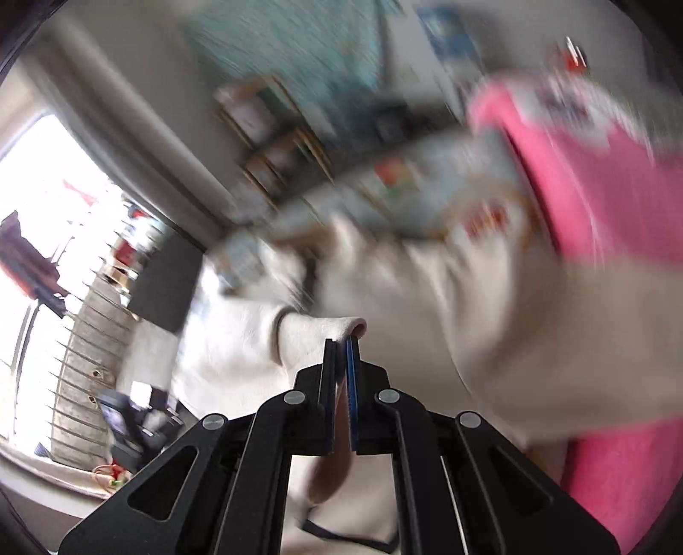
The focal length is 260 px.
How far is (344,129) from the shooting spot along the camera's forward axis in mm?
1504

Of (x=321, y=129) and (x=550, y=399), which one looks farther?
(x=321, y=129)

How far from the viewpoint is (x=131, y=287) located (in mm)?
1207

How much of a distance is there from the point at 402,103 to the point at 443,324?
1.47 m

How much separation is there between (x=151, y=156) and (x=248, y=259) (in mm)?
1467

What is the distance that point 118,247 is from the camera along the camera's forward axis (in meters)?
1.22

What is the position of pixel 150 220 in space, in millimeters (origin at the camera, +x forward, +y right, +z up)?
(1290, -1167, 385)

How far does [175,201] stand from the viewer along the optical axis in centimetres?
139.3

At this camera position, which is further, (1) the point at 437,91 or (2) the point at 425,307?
(1) the point at 437,91

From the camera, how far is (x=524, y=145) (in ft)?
0.95

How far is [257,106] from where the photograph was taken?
1.40 m

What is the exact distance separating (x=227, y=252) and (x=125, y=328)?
92.53 inches

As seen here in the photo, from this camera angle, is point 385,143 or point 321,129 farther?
point 321,129

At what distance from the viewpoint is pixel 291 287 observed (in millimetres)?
391

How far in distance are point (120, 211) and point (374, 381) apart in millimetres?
2393

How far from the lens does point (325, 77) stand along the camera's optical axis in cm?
131.8

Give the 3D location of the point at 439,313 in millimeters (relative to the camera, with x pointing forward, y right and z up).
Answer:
(268, 108, -33)
